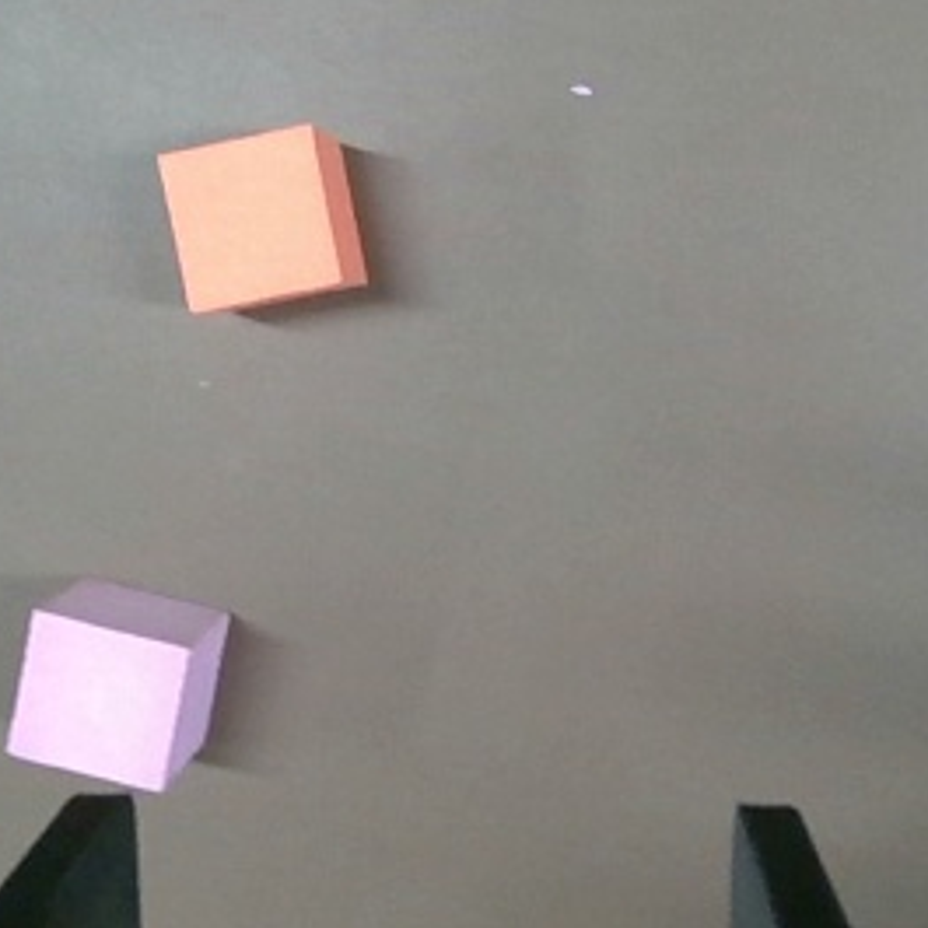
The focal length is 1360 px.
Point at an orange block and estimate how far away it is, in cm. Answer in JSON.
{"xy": [253, 201], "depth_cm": 50.2}
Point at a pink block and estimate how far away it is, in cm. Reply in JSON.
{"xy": [124, 663], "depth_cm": 52.2}
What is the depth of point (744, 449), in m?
0.566
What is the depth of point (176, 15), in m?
0.558
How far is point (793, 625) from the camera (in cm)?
57.2
